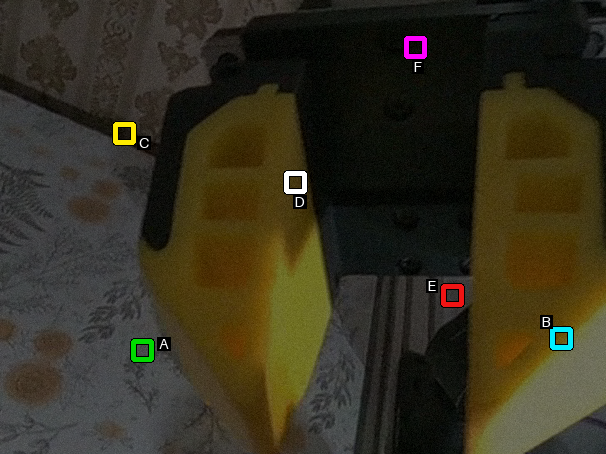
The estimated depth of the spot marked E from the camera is 30.2 inches.
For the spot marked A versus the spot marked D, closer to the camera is the spot marked D.
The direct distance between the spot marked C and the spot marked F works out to 29.0 inches.
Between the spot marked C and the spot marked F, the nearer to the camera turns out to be the spot marked F.
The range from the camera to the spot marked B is 3.6 inches.
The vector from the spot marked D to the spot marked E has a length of 26.4 inches.
